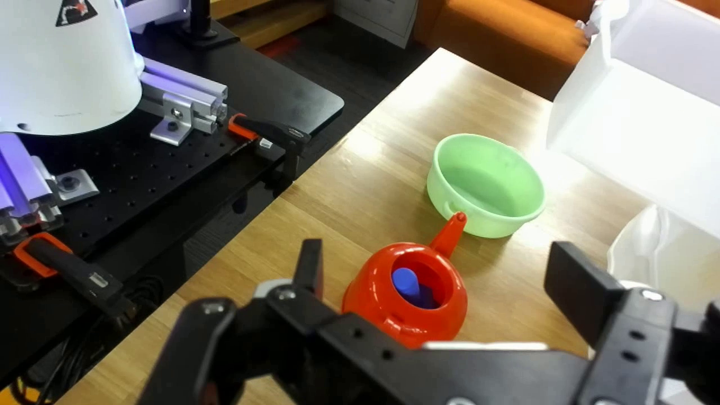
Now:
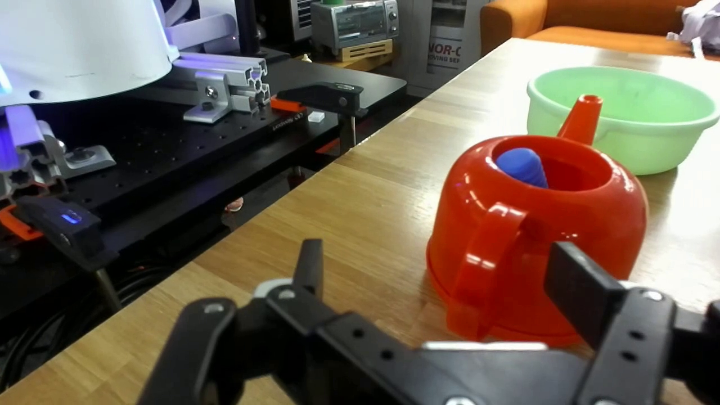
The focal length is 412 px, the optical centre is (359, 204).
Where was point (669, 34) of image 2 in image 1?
[578, 21]
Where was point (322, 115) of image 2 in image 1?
[271, 143]
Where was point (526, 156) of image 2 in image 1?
[410, 279]
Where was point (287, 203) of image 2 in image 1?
[243, 240]
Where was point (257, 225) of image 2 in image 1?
[222, 261]
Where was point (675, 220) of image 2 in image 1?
[497, 279]
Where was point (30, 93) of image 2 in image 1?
[18, 125]
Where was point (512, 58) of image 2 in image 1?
[435, 80]
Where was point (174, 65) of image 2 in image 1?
[142, 82]
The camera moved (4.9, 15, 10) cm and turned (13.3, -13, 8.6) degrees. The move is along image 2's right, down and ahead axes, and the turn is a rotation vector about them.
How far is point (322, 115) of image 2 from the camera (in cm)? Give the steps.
Match in image 1: (271, 143)
Lens distortion: small
Corrected for the turn = (271, 143) rotated by (-13.3, 13, -8.6) degrees = (365, 246)
Disparity in y = 246 − 115 = 131 px
Pixels from centre = 246 − 204 = 42 px
Depth = (focal length × move down − pixels from centre × move ahead) / disparity = (412 × 15 − 42 × 10) / 131 = (6180 − 420) / 131 = 5760 / 131 = 44.0 cm
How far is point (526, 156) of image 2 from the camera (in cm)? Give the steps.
Match in image 1: (410, 279)
Lens distortion: small
Corrected for the turn = (410, 279) rotated by (-13.3, 13, -8.6) degrees = (538, 375)
Disparity in y = 375 − 156 = 219 px
Pixels from centre = 375 − 204 = 171 px
Depth = (focal length × move down − pixels from centre × move ahead) / disparity = (412 × 15 − 171 × 10) / 219 = (6180 − 1710) / 219 = 4470 / 219 = 20.4 cm
